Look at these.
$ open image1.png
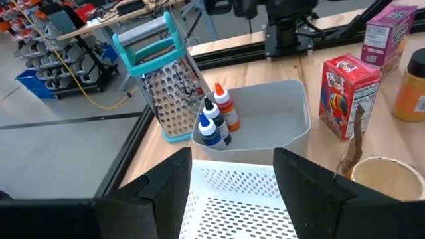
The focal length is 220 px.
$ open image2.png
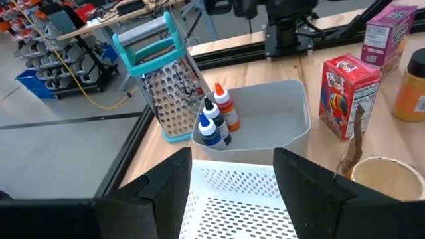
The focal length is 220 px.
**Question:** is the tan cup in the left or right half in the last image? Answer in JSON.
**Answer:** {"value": "right"}

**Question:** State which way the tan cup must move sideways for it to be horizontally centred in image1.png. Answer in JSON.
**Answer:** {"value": "left"}

